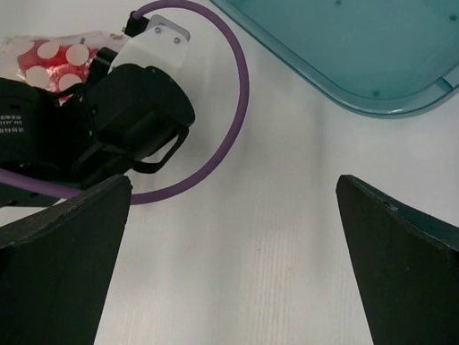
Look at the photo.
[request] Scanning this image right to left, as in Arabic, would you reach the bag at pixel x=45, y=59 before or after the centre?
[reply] after
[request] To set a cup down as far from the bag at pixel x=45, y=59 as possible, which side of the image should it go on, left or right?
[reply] right
